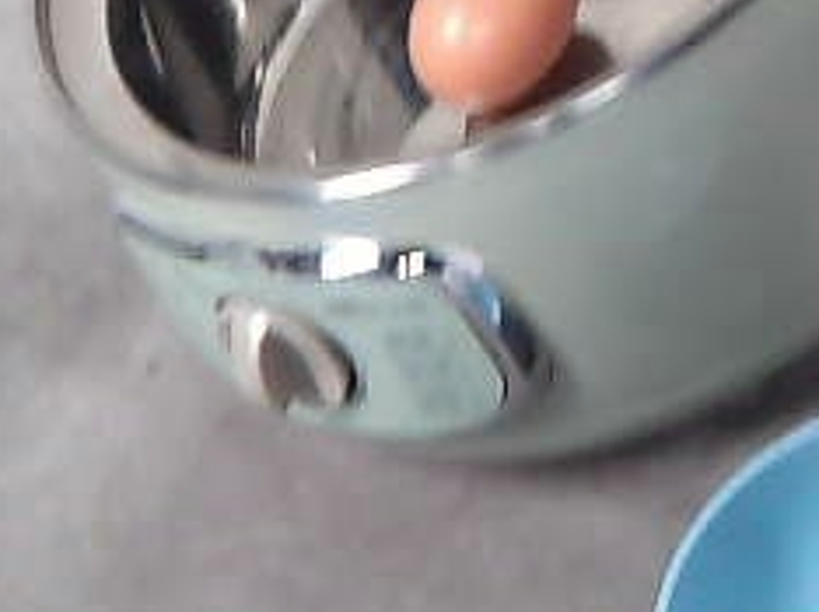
Suppose wrapping paper unrolled sideways across the frame reached the round knob first and the egg @ (498, 1) second. Which edge, left or right, did it start at? Return JSON.
=> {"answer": "left"}
In a swap of the round knob and the egg @ (498, 1), is the round knob's trip across the image toward the right or left? Return JSON.
=> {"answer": "right"}
